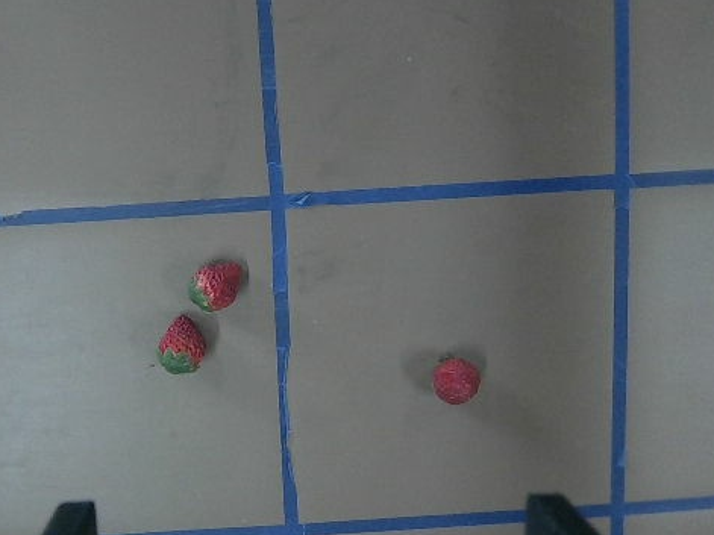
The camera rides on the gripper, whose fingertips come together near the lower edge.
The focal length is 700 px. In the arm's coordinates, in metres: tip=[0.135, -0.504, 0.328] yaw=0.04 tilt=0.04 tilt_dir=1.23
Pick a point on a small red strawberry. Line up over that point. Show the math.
Small red strawberry: at (182, 346)
Going straight down, the gripper lands at: (269, 314)
Offset right in the picture: about -0.059 m
Offset up in the picture: about -0.016 m
Picture right, in the arm's axes = (cos(yaw), sin(yaw)) = (cos(0.04), sin(0.04)) = (0.999, 0.040)
Picture up, in the arm's axes = (-sin(yaw), cos(yaw)) = (-0.040, 0.999)
Move = offset right * picture right + offset up * picture up = -0.059 * (0.999, 0.040) + (-0.016) * (-0.040, 0.999) = (-0.058, -0.018) m
Goal = tip + move = (0.135, -0.504) + (-0.058, -0.018) = (0.077, -0.522) m
Length of the move = sqrt((-0.058)^2 + (-0.018)^2) = 0.061 m
Lined up before the move (within 0.02 m)? 0.061 >= 0.02, so no
